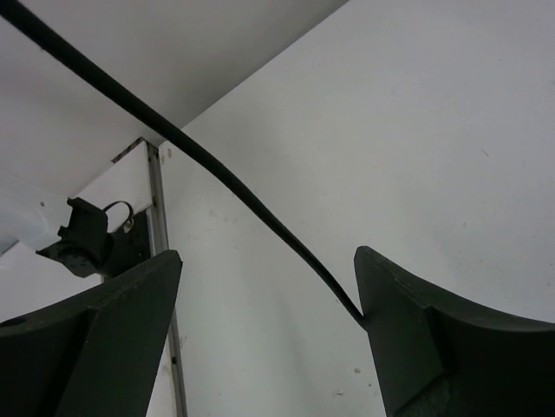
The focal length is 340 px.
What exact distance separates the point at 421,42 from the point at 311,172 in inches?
8.99

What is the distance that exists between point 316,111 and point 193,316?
33.2 centimetres

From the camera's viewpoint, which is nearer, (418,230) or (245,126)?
(418,230)

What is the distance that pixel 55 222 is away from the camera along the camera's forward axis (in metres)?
0.424

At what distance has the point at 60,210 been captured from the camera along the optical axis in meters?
0.436

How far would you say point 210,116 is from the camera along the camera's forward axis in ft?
2.112

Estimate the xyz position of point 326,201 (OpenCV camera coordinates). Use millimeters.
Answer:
(58, -11, 419)

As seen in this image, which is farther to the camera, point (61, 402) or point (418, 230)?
point (418, 230)

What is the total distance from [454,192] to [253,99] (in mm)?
379

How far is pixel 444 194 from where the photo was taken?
0.347 metres

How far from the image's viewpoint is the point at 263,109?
56.9 centimetres

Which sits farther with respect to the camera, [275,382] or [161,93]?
[161,93]

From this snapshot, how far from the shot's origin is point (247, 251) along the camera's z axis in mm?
449

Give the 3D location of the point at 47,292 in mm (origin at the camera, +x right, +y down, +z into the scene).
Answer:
(-452, 158, 661)

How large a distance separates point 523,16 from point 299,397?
485mm

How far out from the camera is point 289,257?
41.2 cm

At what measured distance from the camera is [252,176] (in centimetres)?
50.8
